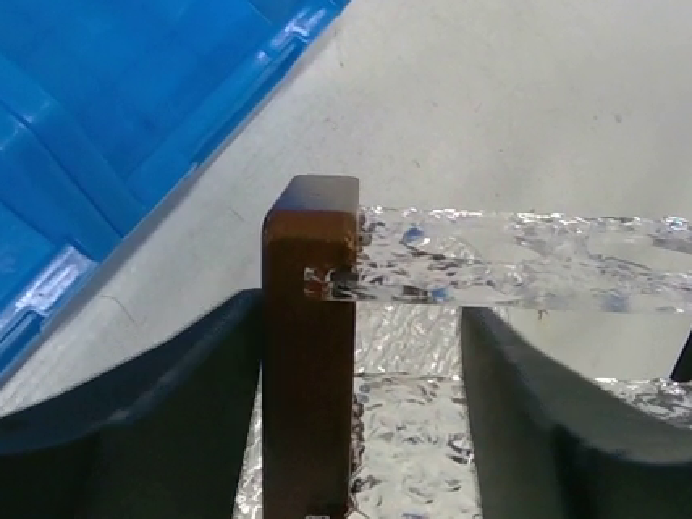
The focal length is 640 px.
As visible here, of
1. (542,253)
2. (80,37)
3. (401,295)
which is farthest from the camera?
(80,37)

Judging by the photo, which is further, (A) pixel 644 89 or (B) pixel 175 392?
(A) pixel 644 89

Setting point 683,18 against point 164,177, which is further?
point 683,18

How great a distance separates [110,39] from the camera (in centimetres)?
29.7

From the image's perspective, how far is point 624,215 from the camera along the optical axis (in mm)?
408

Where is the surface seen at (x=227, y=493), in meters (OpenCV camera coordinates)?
(-0.021, 0.041, 0.115)

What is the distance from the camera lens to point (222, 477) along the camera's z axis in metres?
0.11

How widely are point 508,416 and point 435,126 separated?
11.65 inches

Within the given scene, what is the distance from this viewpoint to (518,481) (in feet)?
0.26

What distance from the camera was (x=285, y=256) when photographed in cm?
12.5

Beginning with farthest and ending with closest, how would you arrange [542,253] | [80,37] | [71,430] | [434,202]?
[434,202], [80,37], [542,253], [71,430]

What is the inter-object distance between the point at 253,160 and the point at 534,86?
0.19 metres

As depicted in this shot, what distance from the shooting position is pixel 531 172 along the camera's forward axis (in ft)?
1.26

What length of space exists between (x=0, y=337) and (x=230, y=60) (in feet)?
0.55

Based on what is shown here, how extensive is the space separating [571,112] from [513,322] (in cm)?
14.4

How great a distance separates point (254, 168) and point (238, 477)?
0.704ft

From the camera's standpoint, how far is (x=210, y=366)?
105 mm

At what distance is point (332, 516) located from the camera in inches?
5.39

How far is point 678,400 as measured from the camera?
0.18 metres

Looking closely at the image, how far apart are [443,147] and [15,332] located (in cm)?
23.5

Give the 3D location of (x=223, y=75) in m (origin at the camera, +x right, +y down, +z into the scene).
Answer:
(-0.060, -0.091, 0.315)

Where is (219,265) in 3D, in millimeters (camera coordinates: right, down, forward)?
(-60, 3, 308)

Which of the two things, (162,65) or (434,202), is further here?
(434,202)
